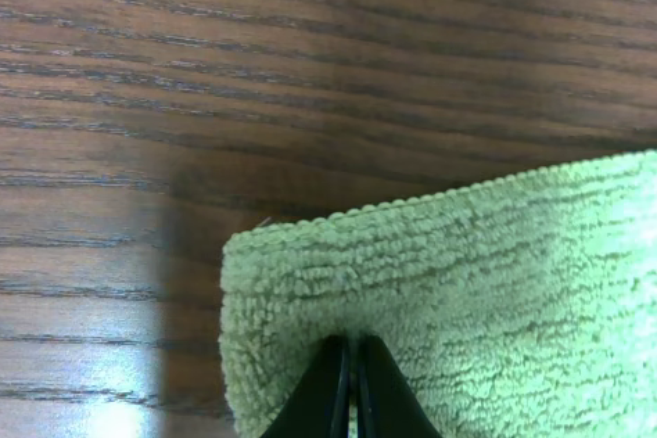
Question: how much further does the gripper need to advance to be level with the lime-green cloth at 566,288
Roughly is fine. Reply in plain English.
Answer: In the gripper's forward direction, the gap from the tips to the lime-green cloth at 566,288 measures 0.01m.

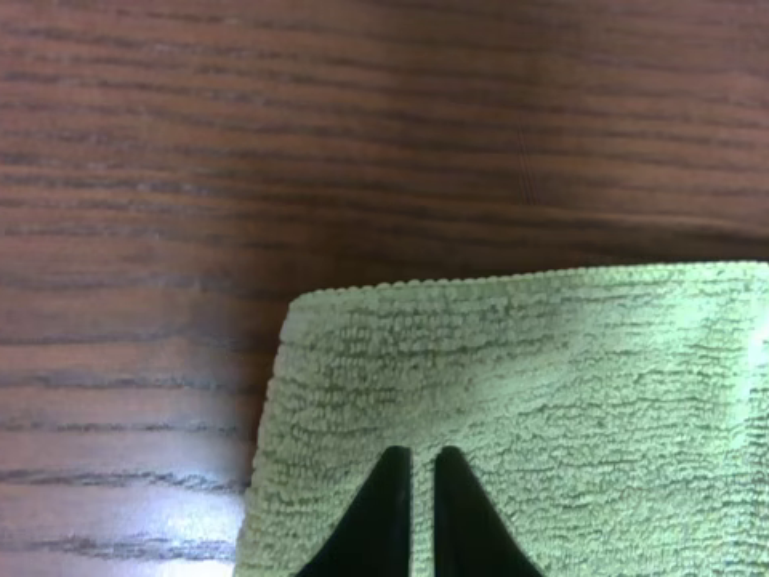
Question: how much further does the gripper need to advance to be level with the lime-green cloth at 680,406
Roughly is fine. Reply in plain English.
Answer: In the gripper's forward direction, the gap from the tips to the lime-green cloth at 680,406 measures 0.03m.

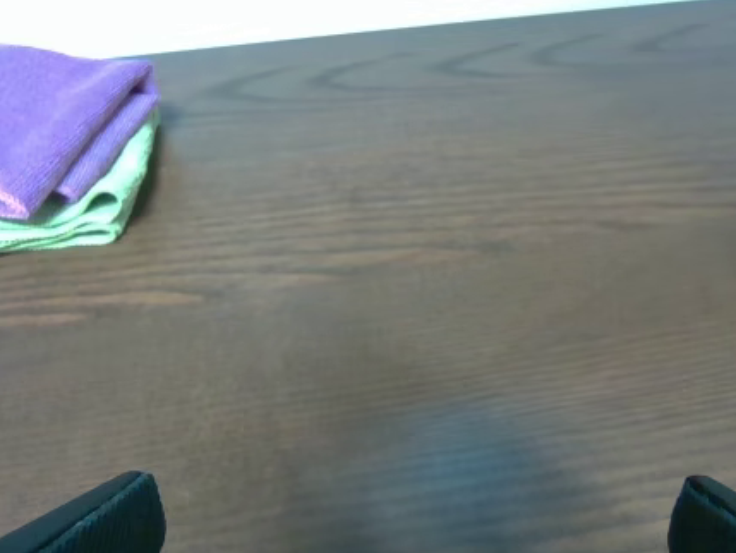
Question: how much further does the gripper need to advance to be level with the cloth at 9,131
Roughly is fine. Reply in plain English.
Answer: In the gripper's forward direction, the gap from the tips to the cloth at 9,131 measures 0.27m.

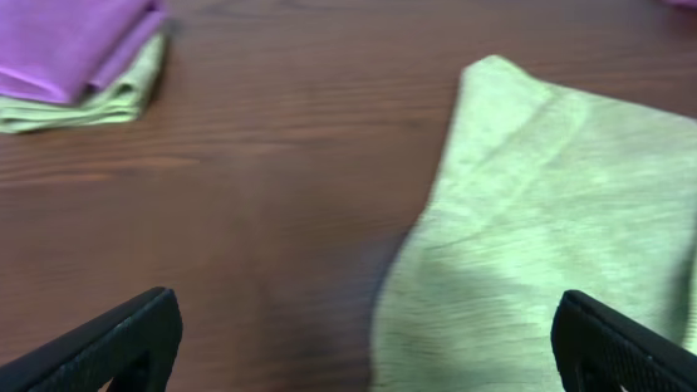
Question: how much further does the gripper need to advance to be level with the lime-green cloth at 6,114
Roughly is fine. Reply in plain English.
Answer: In the gripper's forward direction, the gap from the tips to the lime-green cloth at 6,114 measures 0.22m.

